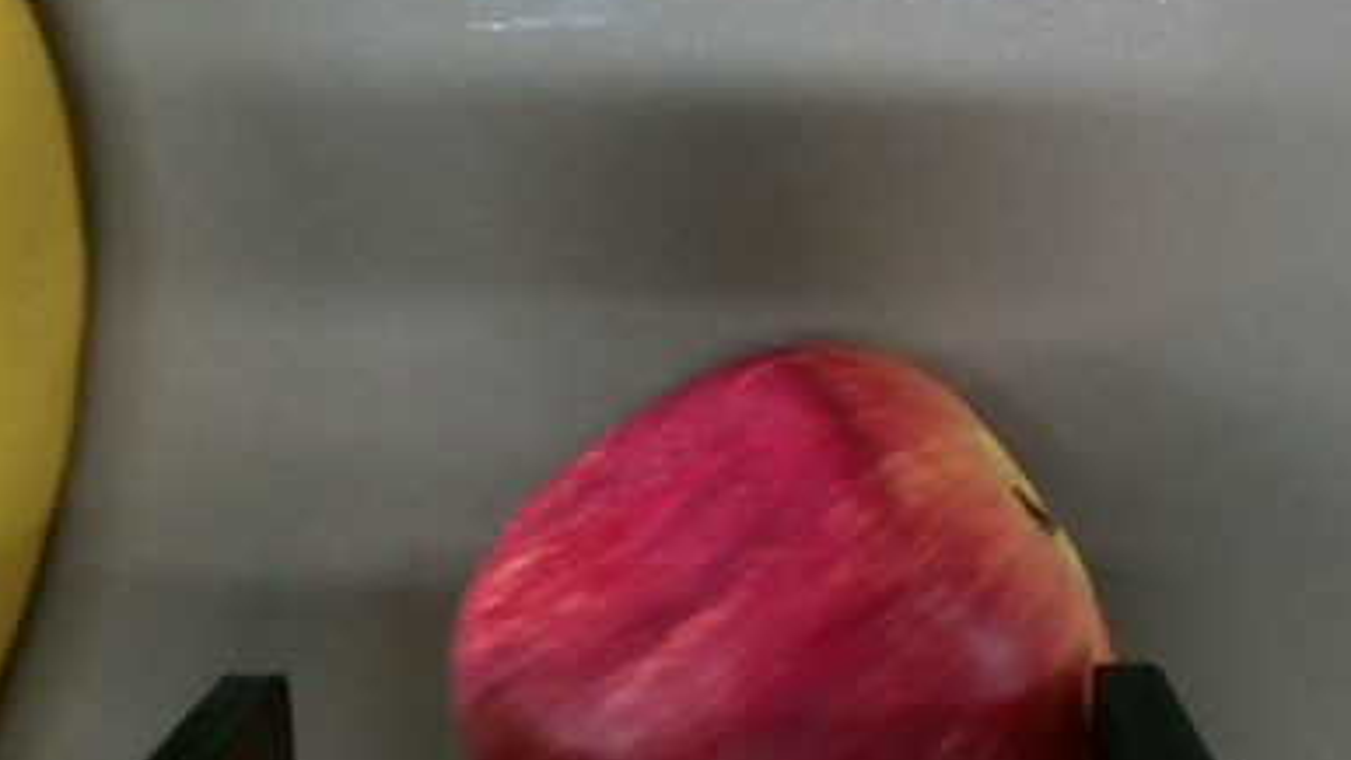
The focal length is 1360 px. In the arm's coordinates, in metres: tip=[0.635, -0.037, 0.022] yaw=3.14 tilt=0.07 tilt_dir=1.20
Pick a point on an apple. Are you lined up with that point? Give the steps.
Apple: pixel (778, 646)
Spot straight below the gripper: (699, 700)
Error right in the image ≈ 0.011 m
Error up in the image ≈ 0.019 m
Image right, in the arm's axes = (cos(yaw), sin(yaw)) = (cos(3.14), sin(3.14)) = (-1.000, 0.002)
Image up, in the arm's axes = (-sin(yaw), cos(yaw)) = (-0.002, -1.000)
Move = error right × image right + error up × image up = 0.011 × (-1.000, 0.002) + 0.019 × (-0.002, -1.000) = (-0.011, -0.019) m
Target = tip + move = (0.635, -0.037) + (-0.011, -0.019) = (0.624, -0.056) m
Distance to move = √((-0.011)² + (-0.019)²) = 0.022 m
Lined up (within 0.02 m)? 0.022 ≥ 0.02, so no
